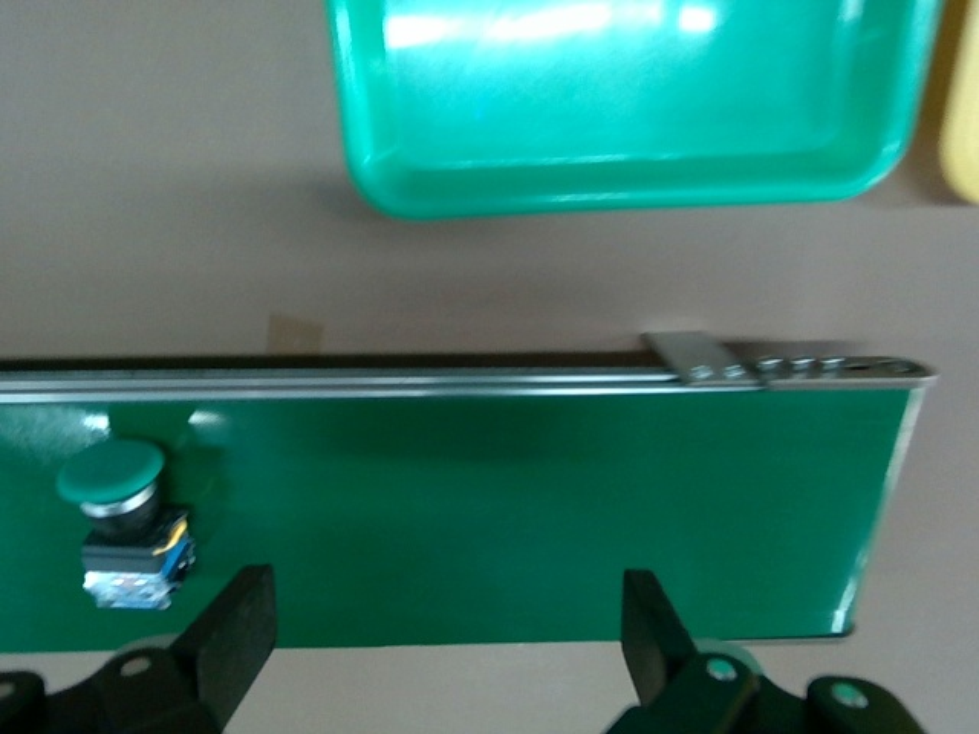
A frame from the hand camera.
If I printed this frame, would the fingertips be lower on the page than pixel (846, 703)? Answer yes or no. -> No.
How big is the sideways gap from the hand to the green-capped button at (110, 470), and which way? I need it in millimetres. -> In the left-right direction, the green-capped button at (110, 470) is displaced from the claw by 157 millimetres to the left.
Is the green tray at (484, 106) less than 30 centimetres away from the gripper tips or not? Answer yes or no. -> Yes.
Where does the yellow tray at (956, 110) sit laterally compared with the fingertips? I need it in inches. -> The lateral offset of the yellow tray at (956, 110) from the gripper fingertips is 8 inches to the right.
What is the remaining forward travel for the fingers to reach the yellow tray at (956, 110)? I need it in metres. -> The remaining forward travel before the fingers are even with the yellow tray at (956, 110) is 0.11 metres.
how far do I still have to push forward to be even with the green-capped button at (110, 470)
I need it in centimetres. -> Projected onto the approach axis, the distance from the fingertips to the green-capped button at (110, 470) comes to 10 centimetres.
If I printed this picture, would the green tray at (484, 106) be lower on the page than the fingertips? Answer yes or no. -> No.
